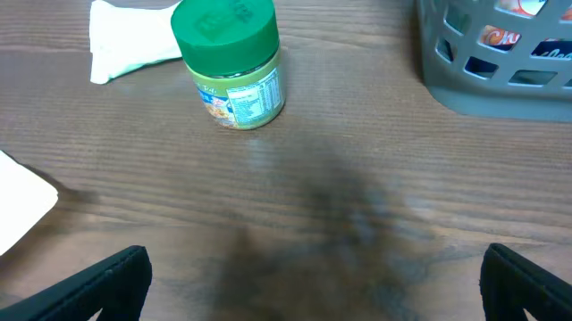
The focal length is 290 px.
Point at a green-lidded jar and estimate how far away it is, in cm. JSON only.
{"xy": [225, 29], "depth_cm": 17.5}
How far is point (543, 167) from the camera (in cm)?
20.2
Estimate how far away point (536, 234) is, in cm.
17.9
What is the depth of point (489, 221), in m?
0.18
